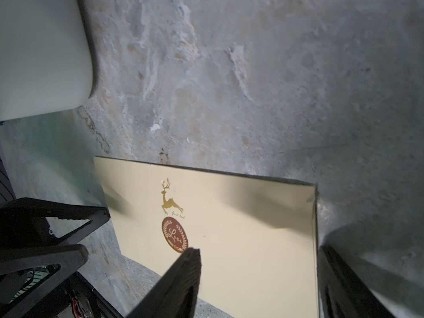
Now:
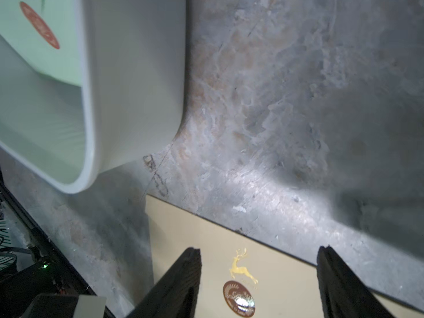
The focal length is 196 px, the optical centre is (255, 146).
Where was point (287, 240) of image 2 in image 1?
[196, 138]
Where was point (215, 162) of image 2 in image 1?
[126, 89]
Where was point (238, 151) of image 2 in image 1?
[136, 65]
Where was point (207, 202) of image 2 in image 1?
[134, 137]
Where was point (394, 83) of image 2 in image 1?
out of view
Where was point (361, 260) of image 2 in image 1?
[253, 120]
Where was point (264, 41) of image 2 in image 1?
out of view
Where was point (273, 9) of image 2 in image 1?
out of view
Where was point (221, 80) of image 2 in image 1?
out of view
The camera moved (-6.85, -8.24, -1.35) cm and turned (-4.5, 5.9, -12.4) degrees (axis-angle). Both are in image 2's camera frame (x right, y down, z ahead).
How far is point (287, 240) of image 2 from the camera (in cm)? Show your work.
Same point in image 1: (196, 138)
Lens distortion: small, but non-square pixels can throw off triangulation
Depth by eye ≈ 13.1 cm
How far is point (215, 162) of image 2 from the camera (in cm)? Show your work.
Same point in image 1: (126, 89)
Lens distortion: small
Without the rotation = (126, 89) rotated by (4.5, -5.9, 12.4) degrees = (109, 35)
Shift in y = 35 - 162 = -127 px
Pixels from centre = 35 - 146 = -111 px
Depth = (focal length * move down - pixels from centre * move ahead) / shift = (196 * (-8.24) - (-111) * (-1.35)) / (-127) = (-1615.04 - 149.85) / (-127) = -1764.89 / (-127) = 13.9 cm
